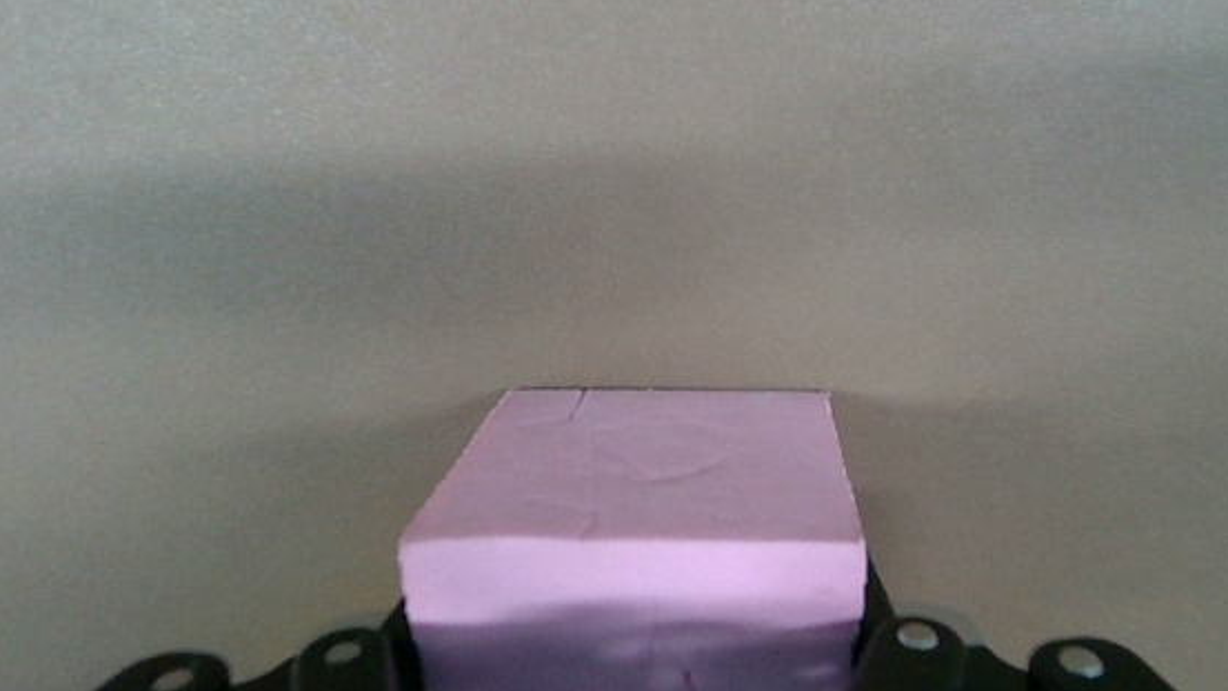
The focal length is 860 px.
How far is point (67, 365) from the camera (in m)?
0.17
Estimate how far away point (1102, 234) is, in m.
0.16
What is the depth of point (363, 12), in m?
0.16
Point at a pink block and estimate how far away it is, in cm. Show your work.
Position in the image: (636, 563)
Opposite edges: (403, 577), (864, 577)
Size in the image = 864 − 403 = 461 px
True size ≈ 5.9 cm
Depth = focal length × true size / size in the image = 860 × 5.9 / 461 = 11.0 cm
